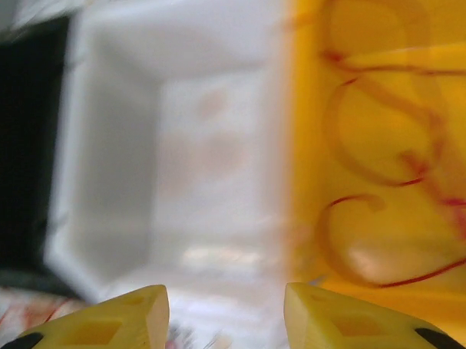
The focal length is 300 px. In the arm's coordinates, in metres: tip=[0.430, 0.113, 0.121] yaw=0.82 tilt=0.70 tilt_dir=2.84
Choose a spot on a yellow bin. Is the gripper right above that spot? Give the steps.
Yellow bin: at (378, 234)
Going straight down, the gripper lands at: (280, 267)
Error right in the picture ≈ 0.057 m
Error up in the picture ≈ 0.021 m
Picture right, in the arm's axes = (cos(yaw), sin(yaw)) = (cos(0.82), sin(0.82)) = (0.682, 0.731)
Picture up, in the arm's axes = (-sin(yaw), cos(yaw)) = (-0.731, 0.682)
Move = error right * picture right + error up * picture up = 0.057 * (0.682, 0.731) + 0.021 * (-0.731, 0.682) = (0.024, 0.056) m
Target = tip + move = (0.430, 0.113) + (0.024, 0.056) = (0.454, 0.169) m
Length of the move = sqrt(0.024^2 + 0.056^2) = 0.061 m
Lined up (within 0.02 m)? 0.061 >= 0.02, so no
